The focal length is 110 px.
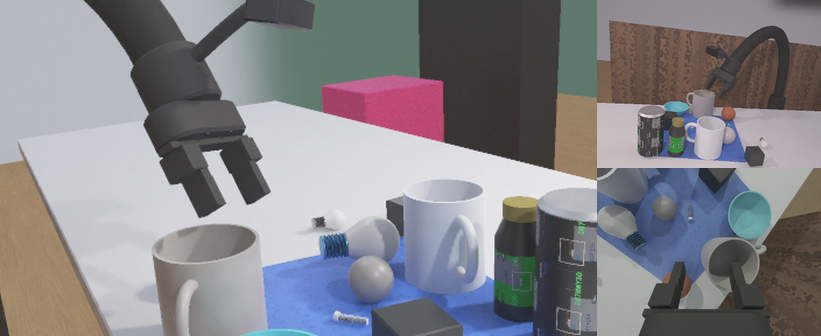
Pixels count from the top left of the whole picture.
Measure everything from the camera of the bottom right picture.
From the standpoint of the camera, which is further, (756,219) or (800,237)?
(800,237)

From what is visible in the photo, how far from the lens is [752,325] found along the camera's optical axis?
0.08 meters

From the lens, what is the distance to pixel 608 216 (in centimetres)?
17.1

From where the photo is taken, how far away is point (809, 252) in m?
0.47

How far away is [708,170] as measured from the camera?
193 mm

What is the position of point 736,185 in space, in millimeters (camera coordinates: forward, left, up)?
(251, -60, 148)

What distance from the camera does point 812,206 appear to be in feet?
3.76

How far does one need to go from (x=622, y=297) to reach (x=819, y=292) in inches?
22.15

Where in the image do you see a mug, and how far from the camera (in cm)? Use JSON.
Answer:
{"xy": [728, 256], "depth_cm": 26.5}

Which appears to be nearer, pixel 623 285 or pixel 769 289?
pixel 623 285

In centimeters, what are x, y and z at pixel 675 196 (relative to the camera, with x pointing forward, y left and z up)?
(23.2, 7.0, 11.5)

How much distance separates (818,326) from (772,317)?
0.486 feet

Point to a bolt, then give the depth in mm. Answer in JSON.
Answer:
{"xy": [690, 212], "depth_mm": 235}

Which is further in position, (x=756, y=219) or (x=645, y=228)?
(x=756, y=219)

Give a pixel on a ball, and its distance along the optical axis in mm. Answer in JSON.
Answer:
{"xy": [664, 208], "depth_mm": 193}

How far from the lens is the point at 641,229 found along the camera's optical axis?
229 millimetres

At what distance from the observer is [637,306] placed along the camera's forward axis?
24.9 centimetres

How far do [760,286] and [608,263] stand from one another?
2.024 feet

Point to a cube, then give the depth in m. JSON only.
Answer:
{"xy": [715, 176], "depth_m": 0.195}

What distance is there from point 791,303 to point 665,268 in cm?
46.5

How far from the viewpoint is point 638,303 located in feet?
0.81

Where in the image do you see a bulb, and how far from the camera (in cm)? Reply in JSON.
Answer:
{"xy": [621, 225], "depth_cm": 18.1}

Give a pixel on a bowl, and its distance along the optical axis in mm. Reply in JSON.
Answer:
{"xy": [749, 214], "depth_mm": 261}
